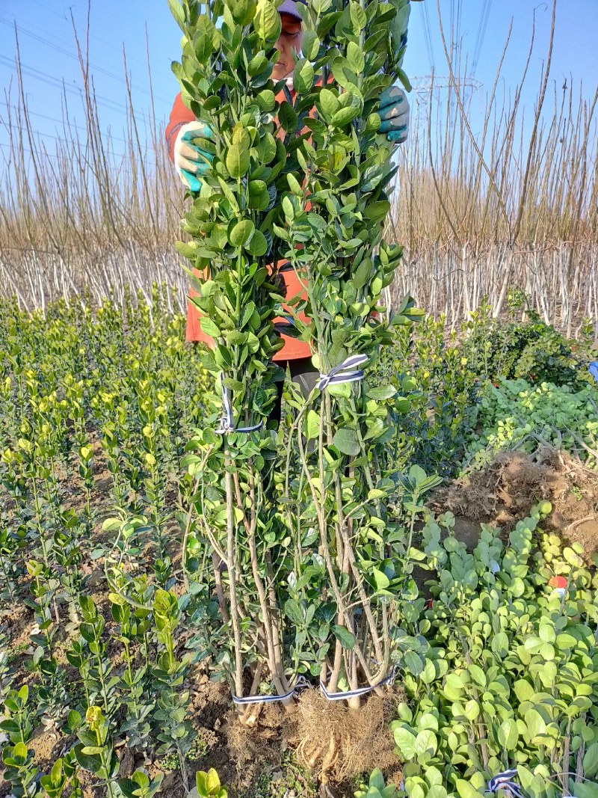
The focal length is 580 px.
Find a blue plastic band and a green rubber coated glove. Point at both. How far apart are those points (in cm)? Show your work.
Blue plastic band: pixel (358, 689), depth: about 131.0 cm
Green rubber coated glove: pixel (192, 154), depth: about 123.5 cm
Offset across the image: about 122.3 cm
Depth offset = 131.0 - 123.5 = 7.5 cm
Distance = sqrt(offset across the image^2 + depth offset^2) = sqrt(122.3^2 + 7.5^2) = 122.5 cm
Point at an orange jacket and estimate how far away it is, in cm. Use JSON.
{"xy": [288, 273], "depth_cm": 164.1}
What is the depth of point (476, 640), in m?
1.463
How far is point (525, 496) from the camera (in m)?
2.115
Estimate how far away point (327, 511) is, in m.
1.273
